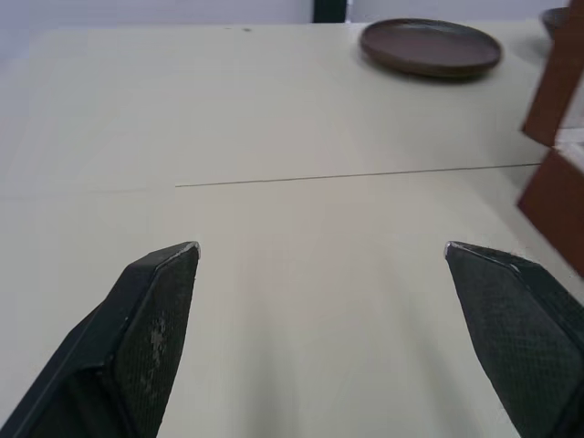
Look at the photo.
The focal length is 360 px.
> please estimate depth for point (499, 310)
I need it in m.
0.076 m.
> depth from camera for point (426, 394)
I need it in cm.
15.7 cm.
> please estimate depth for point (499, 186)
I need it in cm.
27.9 cm.
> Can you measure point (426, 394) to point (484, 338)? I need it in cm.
9.2 cm.
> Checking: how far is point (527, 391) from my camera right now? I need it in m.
0.067 m.
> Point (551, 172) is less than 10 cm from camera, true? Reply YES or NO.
NO.
